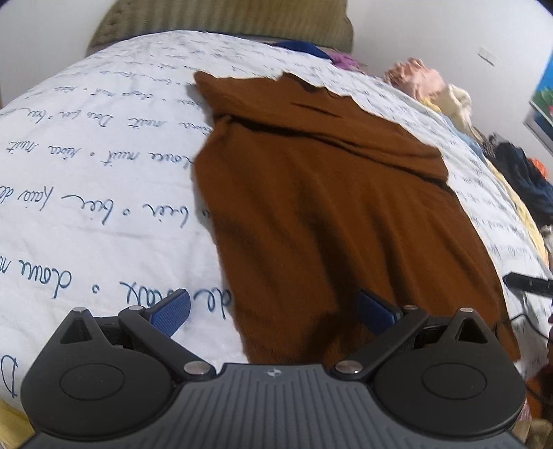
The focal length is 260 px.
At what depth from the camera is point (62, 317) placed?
101 millimetres

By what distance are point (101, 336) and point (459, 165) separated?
2.165 feet

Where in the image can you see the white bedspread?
[86,193]

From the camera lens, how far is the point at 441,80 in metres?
0.954

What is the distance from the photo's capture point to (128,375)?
5.1 cm

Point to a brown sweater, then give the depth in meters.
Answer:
[328, 207], 0.208 meters

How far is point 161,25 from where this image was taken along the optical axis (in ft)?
2.488

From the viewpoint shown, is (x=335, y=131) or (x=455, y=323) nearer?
(x=455, y=323)

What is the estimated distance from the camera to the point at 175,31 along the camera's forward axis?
1.844 ft

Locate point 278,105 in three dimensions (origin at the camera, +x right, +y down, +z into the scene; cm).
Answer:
(0.6, -17.9, 34.3)

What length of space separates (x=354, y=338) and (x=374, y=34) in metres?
2.608

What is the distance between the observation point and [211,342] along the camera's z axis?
0.416 ft

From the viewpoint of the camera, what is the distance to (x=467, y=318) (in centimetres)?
7.7

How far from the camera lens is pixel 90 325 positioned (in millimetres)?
72

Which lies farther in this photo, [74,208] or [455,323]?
[74,208]

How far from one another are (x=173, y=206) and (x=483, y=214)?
50.5 cm

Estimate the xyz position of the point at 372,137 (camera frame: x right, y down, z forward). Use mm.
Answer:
(157, -147, 374)

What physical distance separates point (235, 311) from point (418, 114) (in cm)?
85.0

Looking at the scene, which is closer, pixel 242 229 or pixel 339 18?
pixel 242 229
